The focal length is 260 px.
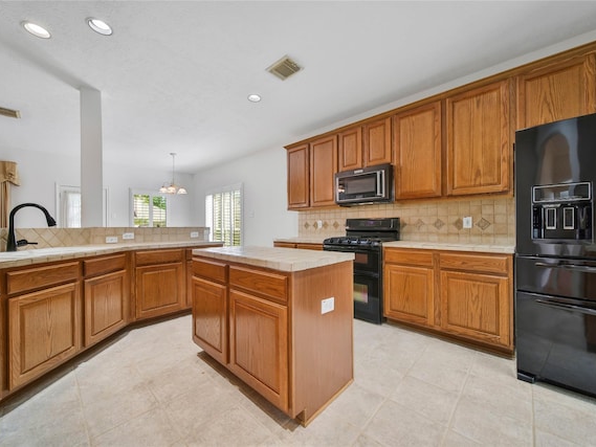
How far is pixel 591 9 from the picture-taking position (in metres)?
1.85

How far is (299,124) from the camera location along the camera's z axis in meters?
3.91

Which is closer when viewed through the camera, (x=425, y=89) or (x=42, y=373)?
(x=42, y=373)

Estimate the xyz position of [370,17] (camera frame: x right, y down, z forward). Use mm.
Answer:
(523, -1496, 1896)

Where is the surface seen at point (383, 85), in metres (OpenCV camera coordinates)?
(0.93, -1.49, 2.82)

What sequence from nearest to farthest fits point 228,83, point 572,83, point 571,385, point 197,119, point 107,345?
point 571,385, point 572,83, point 107,345, point 228,83, point 197,119

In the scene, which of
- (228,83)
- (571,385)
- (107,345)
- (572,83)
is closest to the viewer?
(571,385)

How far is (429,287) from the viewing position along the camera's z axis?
2.44m

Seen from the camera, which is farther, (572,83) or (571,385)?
(572,83)

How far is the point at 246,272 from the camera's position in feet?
5.19

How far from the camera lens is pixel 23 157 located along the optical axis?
16.6ft

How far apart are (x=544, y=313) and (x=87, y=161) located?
14.0ft

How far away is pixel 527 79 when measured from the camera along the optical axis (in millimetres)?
2130

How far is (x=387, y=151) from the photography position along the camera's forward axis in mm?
2993

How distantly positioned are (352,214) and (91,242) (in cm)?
310

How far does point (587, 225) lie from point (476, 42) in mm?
1627

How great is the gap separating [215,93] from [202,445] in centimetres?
316

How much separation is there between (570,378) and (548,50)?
2560 millimetres

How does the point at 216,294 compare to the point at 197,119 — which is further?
the point at 197,119

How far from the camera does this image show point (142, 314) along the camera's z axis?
9.00ft

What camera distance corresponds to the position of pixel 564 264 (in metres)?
1.67

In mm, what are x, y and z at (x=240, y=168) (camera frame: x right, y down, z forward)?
(-1291, -1240, 5837)

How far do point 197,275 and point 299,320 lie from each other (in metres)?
1.06
